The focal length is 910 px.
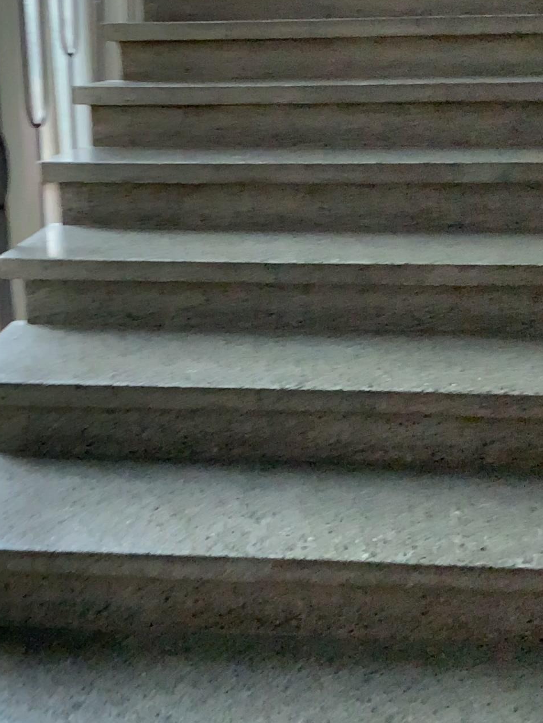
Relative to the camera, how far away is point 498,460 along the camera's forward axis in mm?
1664

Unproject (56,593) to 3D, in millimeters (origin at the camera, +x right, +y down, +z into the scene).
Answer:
(-340, 367, 1435)

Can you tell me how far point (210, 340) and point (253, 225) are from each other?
39 centimetres

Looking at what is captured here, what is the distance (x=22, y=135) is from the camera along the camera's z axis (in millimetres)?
2306

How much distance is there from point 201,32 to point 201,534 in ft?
5.96

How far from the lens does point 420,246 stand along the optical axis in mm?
1977

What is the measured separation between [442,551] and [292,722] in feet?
1.12

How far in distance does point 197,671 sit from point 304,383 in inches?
21.3

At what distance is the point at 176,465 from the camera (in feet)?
5.49

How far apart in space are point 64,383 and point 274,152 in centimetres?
88

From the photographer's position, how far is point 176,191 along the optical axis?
213cm

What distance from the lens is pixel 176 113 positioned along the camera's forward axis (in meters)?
2.37

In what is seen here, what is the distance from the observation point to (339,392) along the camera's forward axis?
1.65 m

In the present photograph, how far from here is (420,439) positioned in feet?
5.42

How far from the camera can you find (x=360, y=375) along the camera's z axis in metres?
1.72

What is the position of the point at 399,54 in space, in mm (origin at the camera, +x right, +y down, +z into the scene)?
(357, -860, 2537)

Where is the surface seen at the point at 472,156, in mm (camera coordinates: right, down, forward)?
(466, -477, 2128)

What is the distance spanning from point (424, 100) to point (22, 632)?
163cm
